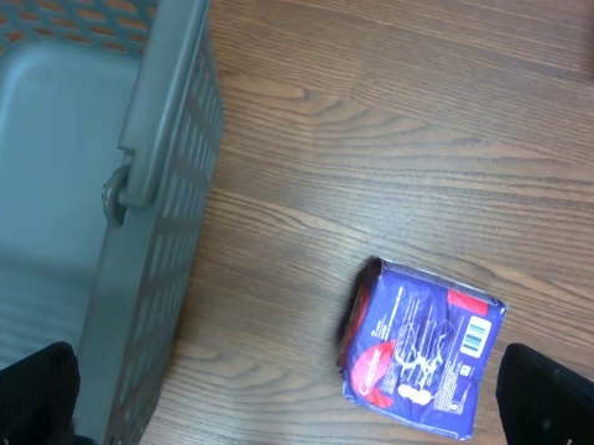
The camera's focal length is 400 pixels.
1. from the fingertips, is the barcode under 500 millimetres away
Yes
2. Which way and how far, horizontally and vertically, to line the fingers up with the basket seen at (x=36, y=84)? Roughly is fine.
257 millimetres left and 20 millimetres up to line up with the basket.
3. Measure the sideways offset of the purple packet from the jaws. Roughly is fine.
Approximately 123 millimetres right.
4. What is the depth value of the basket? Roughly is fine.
417 millimetres.
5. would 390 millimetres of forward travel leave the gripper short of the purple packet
No
